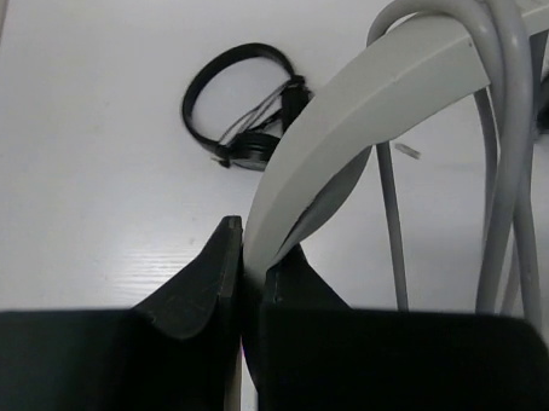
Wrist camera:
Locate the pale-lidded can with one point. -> No pale-lidded can in view.
Give the pixel coordinates of the wide headband. -> [376, 114]
Estimate depth: pixel [357, 265]. (in inches) No need to be exact. Spell it out. -> Twenty-two inches.
